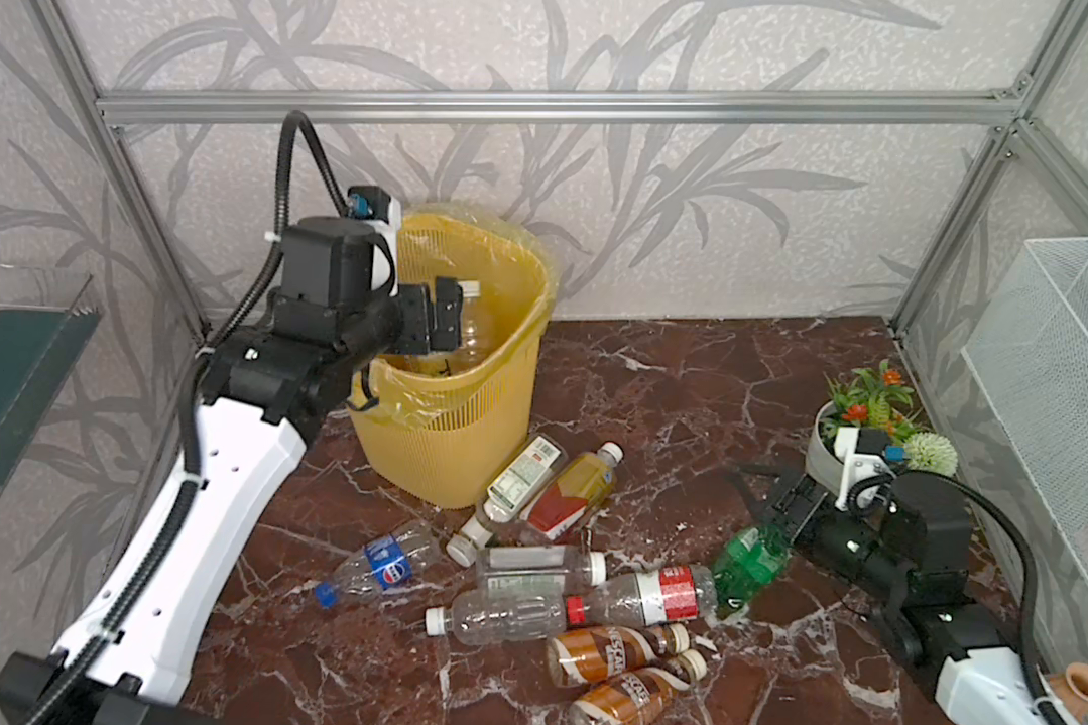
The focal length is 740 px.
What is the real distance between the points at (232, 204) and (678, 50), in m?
0.661
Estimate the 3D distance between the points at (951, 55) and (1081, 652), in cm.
74.9
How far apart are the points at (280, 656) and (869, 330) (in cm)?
101.7
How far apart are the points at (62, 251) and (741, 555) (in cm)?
93.2
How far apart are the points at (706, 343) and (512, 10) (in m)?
0.588
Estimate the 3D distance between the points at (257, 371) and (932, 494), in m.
0.554
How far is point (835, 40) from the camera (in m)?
0.920
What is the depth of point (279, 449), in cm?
48.8
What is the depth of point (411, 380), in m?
0.772
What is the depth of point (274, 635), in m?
0.902
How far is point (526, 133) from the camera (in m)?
1.016
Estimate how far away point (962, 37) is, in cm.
91.3
